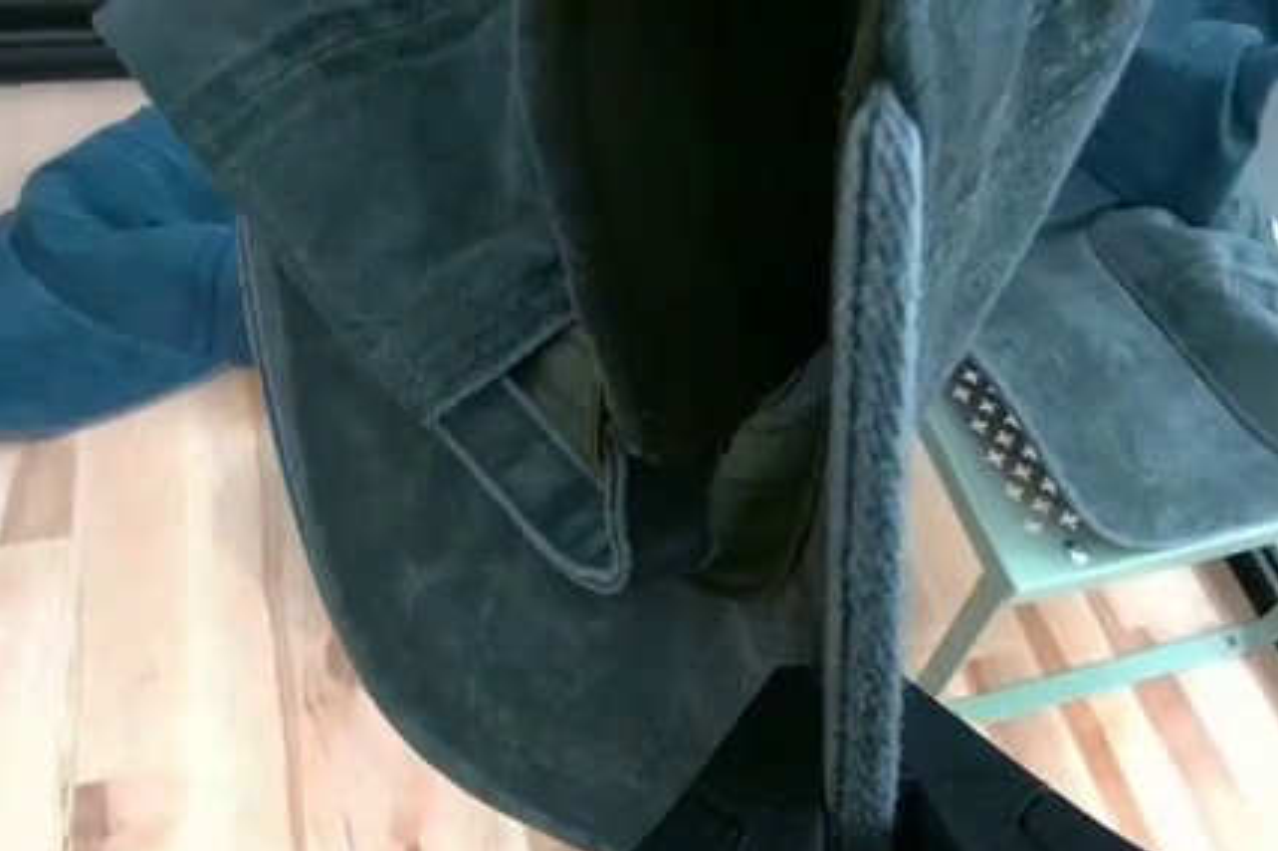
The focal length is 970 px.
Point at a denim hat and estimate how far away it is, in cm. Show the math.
Position in the image: (58, 318)
Edges: (12, 212), (132, 408)
Size in pixels = √((132 - 12)² + (408 - 212)²) = 230 px
Physical size ≈ 11.8 cm
Distance from the camera = focal length · physical size / size in pixels = 970 · 11.8 / 230 = 49.8 cm
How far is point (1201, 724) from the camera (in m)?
0.496
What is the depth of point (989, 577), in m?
0.355
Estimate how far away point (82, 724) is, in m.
0.412
